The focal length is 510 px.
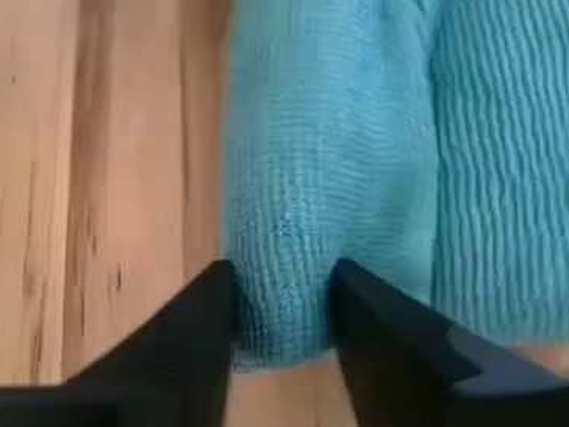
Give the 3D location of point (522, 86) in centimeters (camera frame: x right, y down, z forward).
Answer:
(5.3, -2.8, 11.7)

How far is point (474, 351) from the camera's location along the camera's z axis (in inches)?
2.74

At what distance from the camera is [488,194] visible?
0.374ft

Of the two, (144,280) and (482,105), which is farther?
(144,280)

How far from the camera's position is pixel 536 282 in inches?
4.27

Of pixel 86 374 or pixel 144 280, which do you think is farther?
pixel 144 280

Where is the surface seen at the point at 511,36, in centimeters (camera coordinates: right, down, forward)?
(5.2, -4.1, 11.9)

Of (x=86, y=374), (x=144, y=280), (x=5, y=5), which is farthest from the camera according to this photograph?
(x=5, y=5)

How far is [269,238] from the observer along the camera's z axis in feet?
0.314

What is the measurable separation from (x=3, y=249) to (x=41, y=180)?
29mm

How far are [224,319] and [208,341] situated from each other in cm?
1.1

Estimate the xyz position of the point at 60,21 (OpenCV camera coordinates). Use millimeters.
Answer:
(-86, -74, 185)

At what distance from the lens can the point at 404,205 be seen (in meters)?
0.113

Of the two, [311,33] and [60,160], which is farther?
[60,160]

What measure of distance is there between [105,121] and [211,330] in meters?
0.117

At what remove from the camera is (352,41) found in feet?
0.361

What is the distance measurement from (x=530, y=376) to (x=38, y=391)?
0.183 ft

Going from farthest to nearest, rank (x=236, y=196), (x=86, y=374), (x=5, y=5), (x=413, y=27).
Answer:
(x=5, y=5), (x=413, y=27), (x=236, y=196), (x=86, y=374)

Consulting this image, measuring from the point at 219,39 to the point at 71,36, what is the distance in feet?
0.218

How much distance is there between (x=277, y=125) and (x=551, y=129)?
60 millimetres

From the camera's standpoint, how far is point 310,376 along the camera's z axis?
0.126 metres

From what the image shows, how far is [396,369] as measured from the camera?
74 mm

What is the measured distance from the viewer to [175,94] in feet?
0.517
